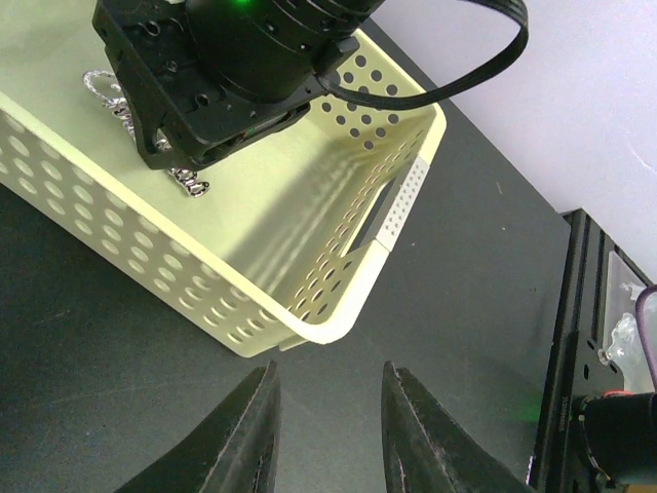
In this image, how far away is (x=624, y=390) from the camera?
0.391m

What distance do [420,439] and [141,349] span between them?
17.6 cm

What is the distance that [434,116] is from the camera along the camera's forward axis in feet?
0.914

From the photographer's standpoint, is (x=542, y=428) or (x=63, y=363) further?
(x=542, y=428)

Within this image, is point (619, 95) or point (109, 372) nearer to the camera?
point (109, 372)

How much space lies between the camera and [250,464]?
67 millimetres

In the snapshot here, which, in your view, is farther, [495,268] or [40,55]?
[495,268]

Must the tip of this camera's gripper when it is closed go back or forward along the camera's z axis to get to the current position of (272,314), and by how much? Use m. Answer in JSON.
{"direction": "forward", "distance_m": 0.055}

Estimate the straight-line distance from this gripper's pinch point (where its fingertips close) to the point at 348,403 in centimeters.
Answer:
16.1

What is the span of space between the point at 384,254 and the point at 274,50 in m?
0.101

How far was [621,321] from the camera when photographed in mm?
446

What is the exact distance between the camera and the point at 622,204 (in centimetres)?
51.0

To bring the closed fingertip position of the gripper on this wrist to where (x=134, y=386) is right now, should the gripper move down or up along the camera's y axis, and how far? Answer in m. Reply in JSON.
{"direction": "down", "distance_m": 0.032}

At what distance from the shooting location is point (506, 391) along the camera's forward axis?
12.56 inches

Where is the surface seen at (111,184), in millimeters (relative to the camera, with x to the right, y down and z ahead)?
(-76, -23, 139)

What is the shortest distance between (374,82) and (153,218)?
0.679 feet

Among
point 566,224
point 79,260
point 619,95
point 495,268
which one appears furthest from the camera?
point 566,224

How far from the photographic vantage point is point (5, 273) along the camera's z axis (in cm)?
18.3

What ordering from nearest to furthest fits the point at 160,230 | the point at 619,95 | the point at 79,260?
the point at 160,230 → the point at 79,260 → the point at 619,95

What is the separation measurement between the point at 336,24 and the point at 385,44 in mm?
364

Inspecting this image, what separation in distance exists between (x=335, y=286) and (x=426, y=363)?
0.135m

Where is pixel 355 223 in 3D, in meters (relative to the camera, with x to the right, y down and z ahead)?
(0.015, -0.016, 0.240)

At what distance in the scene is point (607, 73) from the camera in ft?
1.425

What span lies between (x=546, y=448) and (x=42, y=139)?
0.377 m

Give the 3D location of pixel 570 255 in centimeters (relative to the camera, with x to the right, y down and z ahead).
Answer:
(28.5, 0.7, 47.2)

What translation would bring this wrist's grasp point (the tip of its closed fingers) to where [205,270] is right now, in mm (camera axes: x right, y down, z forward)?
(-50, -25, 65)

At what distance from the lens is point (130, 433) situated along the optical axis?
182 millimetres
